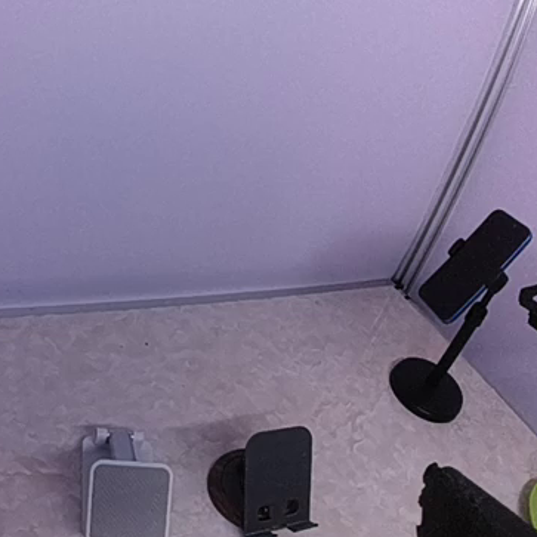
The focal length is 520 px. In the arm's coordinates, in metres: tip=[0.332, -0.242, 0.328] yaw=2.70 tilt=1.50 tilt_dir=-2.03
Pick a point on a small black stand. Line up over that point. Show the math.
Small black stand: at (259, 484)
Spot straight below the gripper: below the image
Error right in the image ~ 0.130 m
Error up in the image ~ 0.204 m
Image right, in the arm's axes = (cos(yaw), sin(yaw)) = (cos(2.70), sin(2.70)) = (-0.904, 0.427)
Image up, in the arm's axes = (-sin(yaw), cos(yaw)) = (-0.427, -0.904)
Move = error right * image right + error up * image up = 0.130 * (-0.904, 0.427) + 0.204 * (-0.427, -0.904) = (-0.205, -0.129) m
New position = tip + move = (0.332, -0.242) + (-0.205, -0.129) = (0.127, -0.371) m
Distance to move = sqrt((-0.205)**2 + (-0.129)**2) = 0.242 m
Lined up already (within 0.02 m)? 0.242 >= 0.02, so no
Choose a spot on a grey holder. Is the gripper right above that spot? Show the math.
Grey holder: at (127, 488)
Spot straight below the gripper: below the image
Error right in the image ~ 0.016 m
Error up in the image ~ 0.175 m
Image right, in the arm's axes = (cos(yaw), sin(yaw)) = (cos(2.70), sin(2.70)) = (-0.904, 0.427)
Image up, in the arm's axes = (-sin(yaw), cos(yaw)) = (-0.427, -0.904)
Move = error right * image right + error up * image up = 0.016 * (-0.904, 0.427) + 0.175 * (-0.427, -0.904) = (-0.089, -0.151) m
New position = tip + move = (0.332, -0.242) + (-0.089, -0.151) = (0.243, -0.393) m
Distance to move = sqrt((-0.089)**2 + (-0.151)**2) = 0.175 m
Lined up (within 0.02 m)? 0.175 >= 0.02, so no
